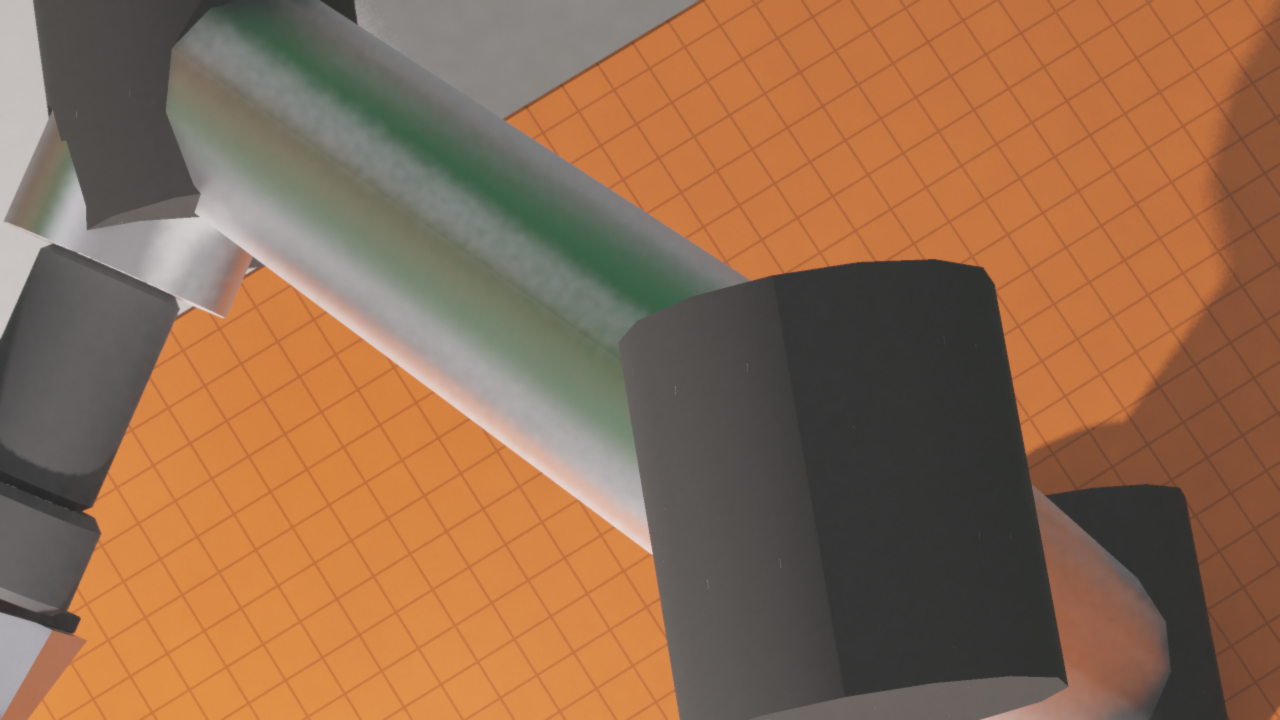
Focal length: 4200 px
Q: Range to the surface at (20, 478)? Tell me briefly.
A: The surface at (20, 478) has a depth from the camera of 1.30 metres.
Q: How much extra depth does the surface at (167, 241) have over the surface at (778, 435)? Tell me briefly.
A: The range offset of the surface at (167, 241) beyond the surface at (778, 435) is 0.24 metres.
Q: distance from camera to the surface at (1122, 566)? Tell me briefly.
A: Along the camera's viewing axis, the surface at (1122, 566) is 1.41 metres out.
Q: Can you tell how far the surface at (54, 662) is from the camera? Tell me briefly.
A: The estimated depth of the surface at (54, 662) from the camera is 1.36 metres.
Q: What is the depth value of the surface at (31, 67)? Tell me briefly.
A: In this image, the depth of the surface at (31, 67) is roughly 2.47 metres.
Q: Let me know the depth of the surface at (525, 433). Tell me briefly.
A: From the lens, the surface at (525, 433) is about 1.15 metres away.
